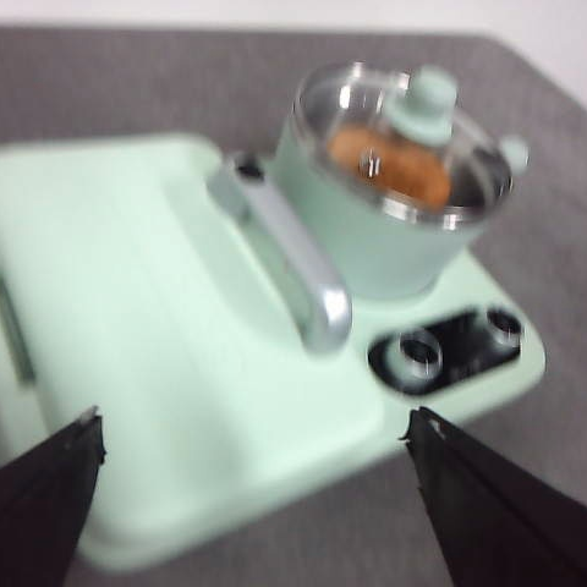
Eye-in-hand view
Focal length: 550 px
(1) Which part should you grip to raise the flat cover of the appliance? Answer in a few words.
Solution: Its long grey handle.
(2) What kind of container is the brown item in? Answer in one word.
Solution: Pot
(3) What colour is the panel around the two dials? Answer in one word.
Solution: Black
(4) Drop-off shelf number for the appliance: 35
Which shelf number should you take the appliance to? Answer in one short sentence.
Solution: I should take it to shelf 35.
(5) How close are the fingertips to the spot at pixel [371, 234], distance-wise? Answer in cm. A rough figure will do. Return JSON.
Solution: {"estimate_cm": 24}
